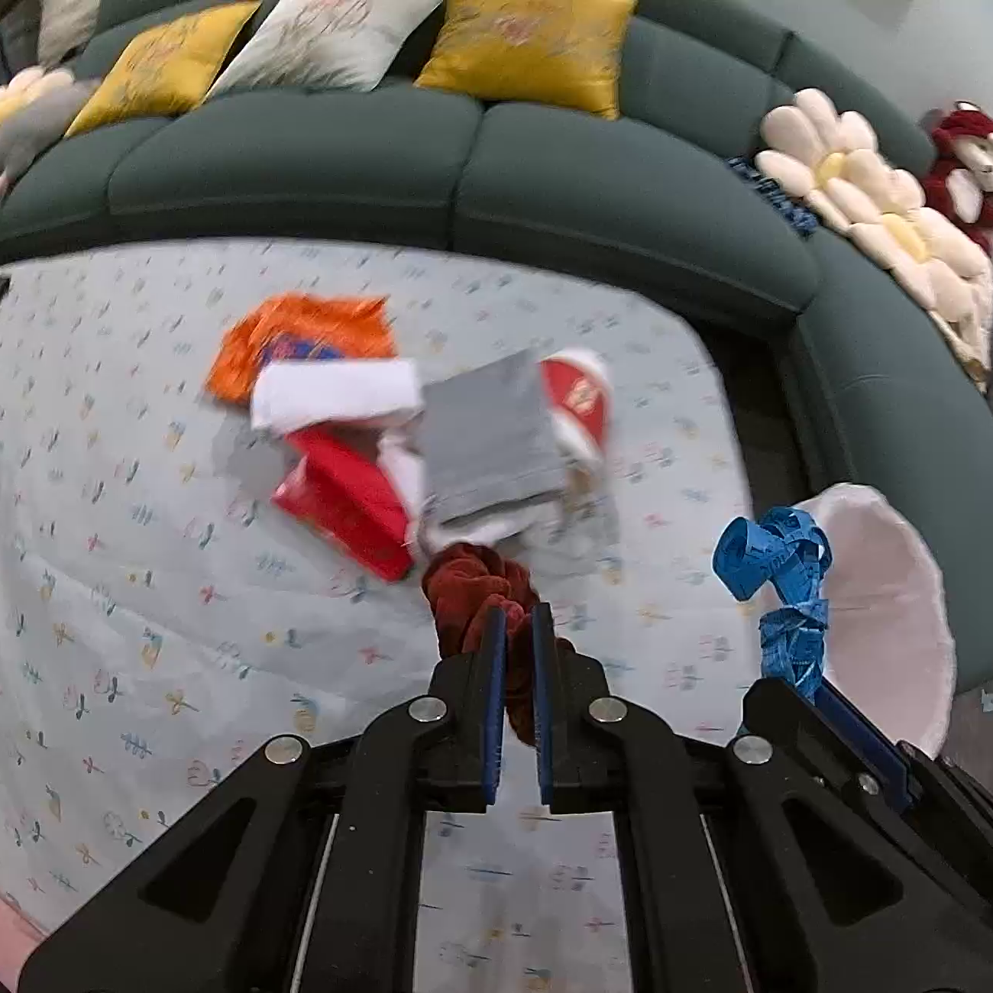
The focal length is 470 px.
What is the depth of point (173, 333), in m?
0.278
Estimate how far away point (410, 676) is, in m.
0.223
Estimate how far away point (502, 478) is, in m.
0.226
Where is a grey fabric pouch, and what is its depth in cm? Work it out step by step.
Position in the image: (488, 446)
Opposite edges: (422, 453), (550, 418)
Span in pixels = √((550 - 422)² + (453 - 418)²) = 133 px
Physical span ≈ 6.9 cm
Distance = focal length · physical span / span in pixels = 470 · 6.9 / 133 = 24.4 cm
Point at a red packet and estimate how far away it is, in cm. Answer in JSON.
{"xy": [357, 487], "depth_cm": 22.5}
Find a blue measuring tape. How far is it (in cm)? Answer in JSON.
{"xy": [785, 549], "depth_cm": 12.0}
